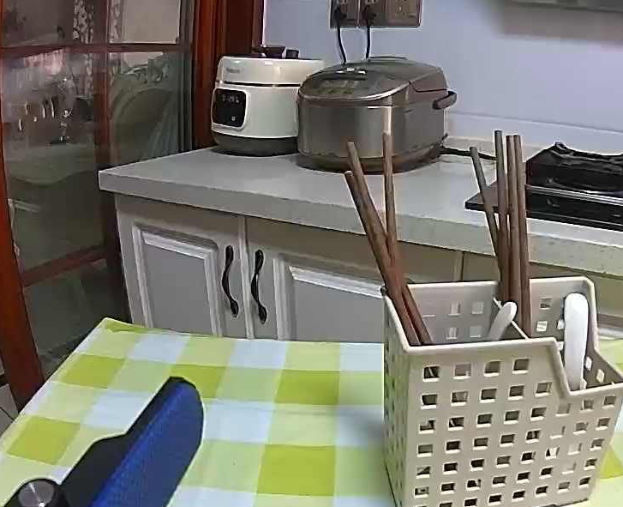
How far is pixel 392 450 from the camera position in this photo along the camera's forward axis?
0.333 meters

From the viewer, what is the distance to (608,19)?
95.5 centimetres

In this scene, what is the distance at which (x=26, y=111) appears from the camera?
3.405ft

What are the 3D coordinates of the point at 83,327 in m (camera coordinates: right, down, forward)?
(-0.611, 0.194, 1.304)

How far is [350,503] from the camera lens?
34.4 cm

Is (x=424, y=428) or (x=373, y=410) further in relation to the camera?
(x=373, y=410)

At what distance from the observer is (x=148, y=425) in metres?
0.102

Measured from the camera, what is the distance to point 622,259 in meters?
0.564

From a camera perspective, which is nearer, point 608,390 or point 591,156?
point 608,390

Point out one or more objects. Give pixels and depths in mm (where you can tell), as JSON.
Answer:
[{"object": "cream perforated utensil basket", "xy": [490, 432], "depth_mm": 282}, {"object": "kitchen counter", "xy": [286, 184], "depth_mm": 913}, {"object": "wooden glass sliding door", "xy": [80, 82]}]

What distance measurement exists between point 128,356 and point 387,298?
342mm

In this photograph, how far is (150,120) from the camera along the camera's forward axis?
140.7 centimetres

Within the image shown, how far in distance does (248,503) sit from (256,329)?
62.7cm

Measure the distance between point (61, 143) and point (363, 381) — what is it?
996 millimetres

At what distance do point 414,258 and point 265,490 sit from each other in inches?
18.07

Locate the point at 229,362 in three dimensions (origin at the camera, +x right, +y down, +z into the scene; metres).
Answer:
(-0.086, 0.110, 0.531)

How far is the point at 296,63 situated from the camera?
3.778 ft

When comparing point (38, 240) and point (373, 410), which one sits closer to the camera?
point (373, 410)
